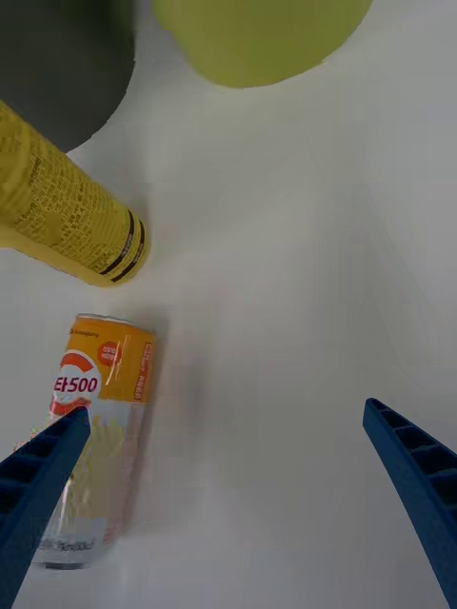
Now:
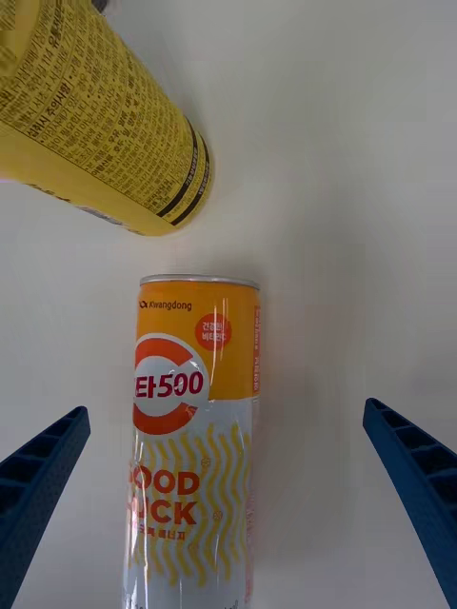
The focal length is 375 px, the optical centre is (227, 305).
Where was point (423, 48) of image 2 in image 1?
[286, 187]
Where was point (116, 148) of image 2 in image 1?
[66, 234]
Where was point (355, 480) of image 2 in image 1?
[202, 474]
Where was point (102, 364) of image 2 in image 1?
[52, 375]
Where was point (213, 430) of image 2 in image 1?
[99, 418]
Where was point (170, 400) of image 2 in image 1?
[74, 394]
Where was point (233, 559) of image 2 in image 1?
[97, 510]
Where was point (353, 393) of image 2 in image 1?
[210, 412]
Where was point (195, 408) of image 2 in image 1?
[89, 401]
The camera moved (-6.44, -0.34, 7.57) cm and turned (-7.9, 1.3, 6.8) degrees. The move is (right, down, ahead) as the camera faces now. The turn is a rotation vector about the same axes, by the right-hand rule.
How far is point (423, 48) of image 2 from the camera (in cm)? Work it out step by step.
Match in image 1: (286, 187)
Lens distortion: small
Without the rotation = (286, 187) rotated by (7.9, -1.3, -6.8) degrees = (262, 122)
Parallax in x = 262 - 423 = -161 px
Pixels from centre = 262 - 227 = 35 px
Depth = (focal length * move right - pixels from centre * move ahead) / parallax = (375 * (-6.44) - 35 * 7.57) / (-161) = (-2415 - 264.95) / (-161) = -2679.95 / (-161) = 16.6 cm
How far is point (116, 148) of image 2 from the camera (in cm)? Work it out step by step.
Match in image 1: (66, 234)
Lens distortion: small
Without the rotation = (66, 234) rotated by (7.9, -1.3, -6.8) degrees = (39, 199)
Parallax in x = 39 - 116 = -77 px
Pixels from centre = 39 - 227 = -188 px
Depth = (focal length * move right - pixels from centre * move ahead) / parallax = (375 * (-6.44) - (-188) * 7.57) / (-77) = (-2415 - (-1423.16)) / (-77) = -991.84 / (-77) = 12.9 cm
